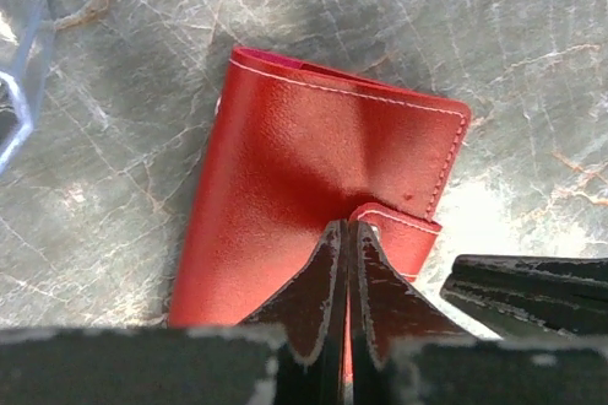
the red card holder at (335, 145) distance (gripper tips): 1.0 inches.
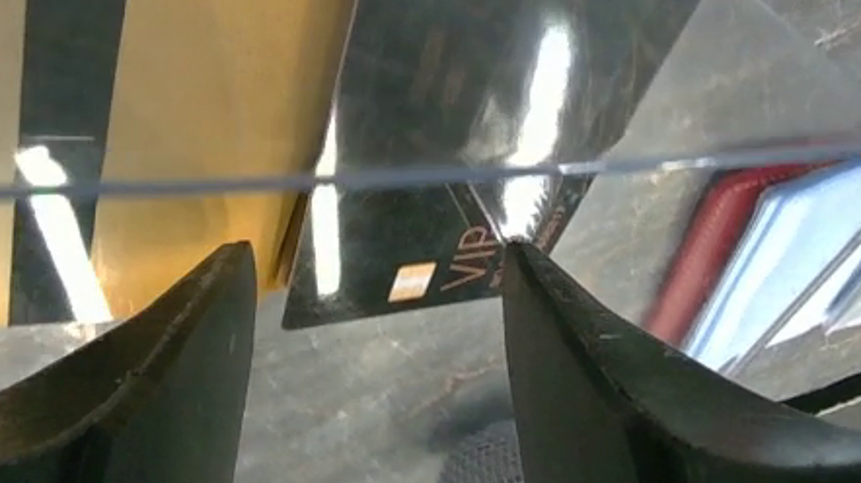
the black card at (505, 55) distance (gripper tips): 1.7 inches.
